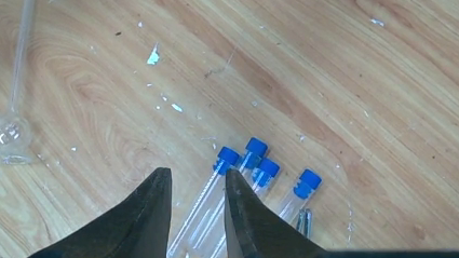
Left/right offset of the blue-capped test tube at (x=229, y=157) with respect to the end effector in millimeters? Right 16mm
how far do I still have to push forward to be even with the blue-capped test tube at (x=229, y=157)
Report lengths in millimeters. 79mm
